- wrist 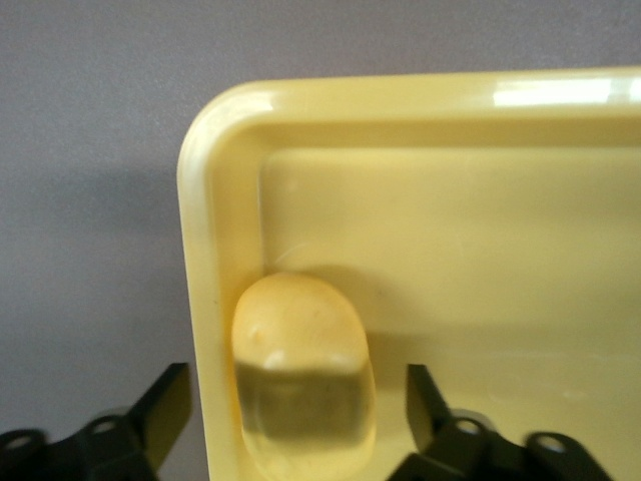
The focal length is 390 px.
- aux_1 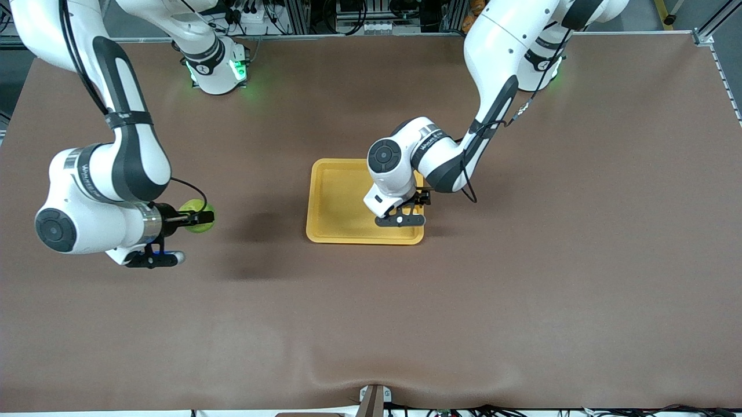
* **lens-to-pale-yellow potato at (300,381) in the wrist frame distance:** 15 centimeters
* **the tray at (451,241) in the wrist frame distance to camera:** 17 centimeters
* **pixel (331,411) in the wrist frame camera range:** 16 centimeters
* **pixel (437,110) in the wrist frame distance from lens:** 14 centimeters
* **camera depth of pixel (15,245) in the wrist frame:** 22 centimeters
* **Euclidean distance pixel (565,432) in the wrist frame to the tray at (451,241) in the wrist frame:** 10 centimeters
